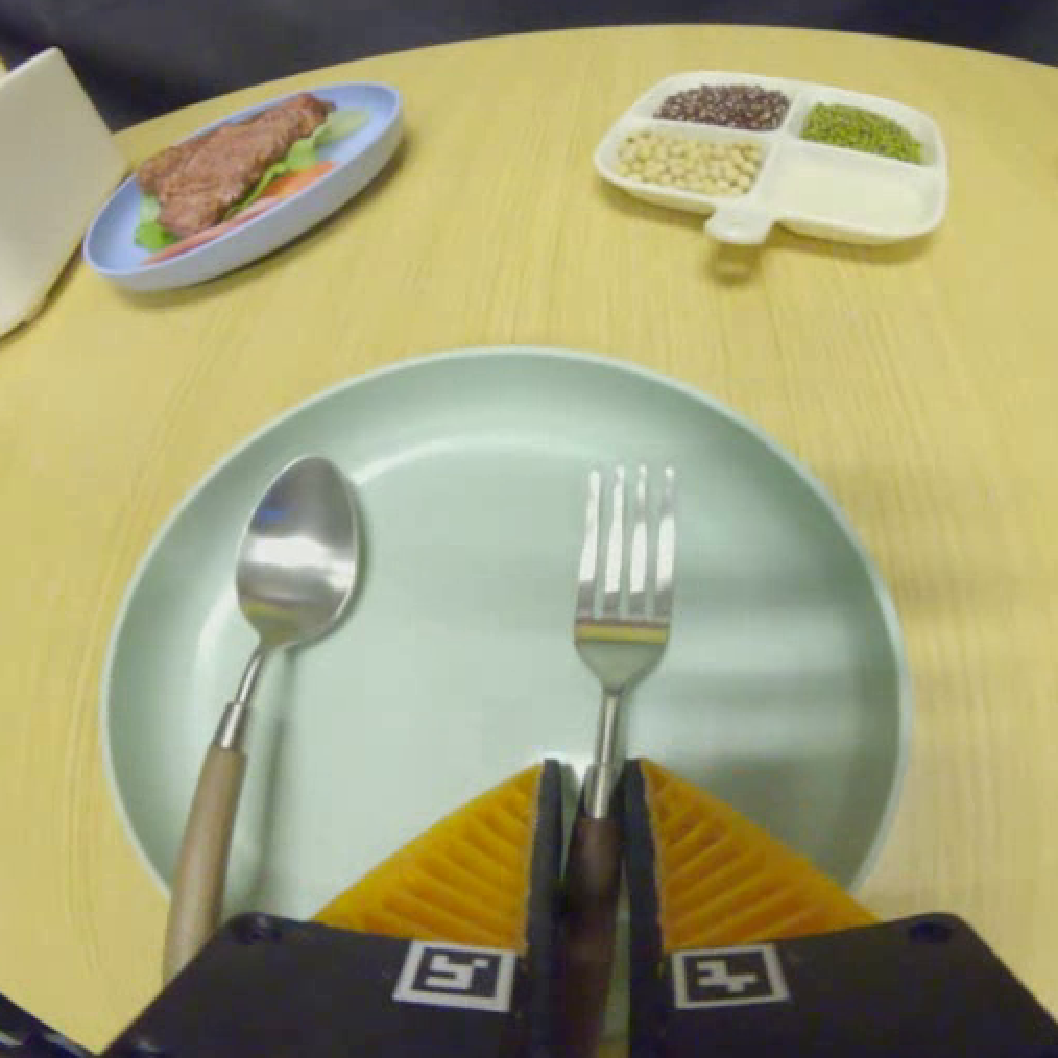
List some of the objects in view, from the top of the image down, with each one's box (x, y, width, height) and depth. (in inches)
white divided tray: [593, 71, 354, 175]; 9.9 in
blue oval plate: [83, 83, 320, 209]; 12.6 in
cooked steak: [138, 94, 194, 144]; 11.0 in
light green plate: [102, 348, 808, 568]; 5.8 in
silver spoon: [163, 457, 198, 526]; 6.6 in

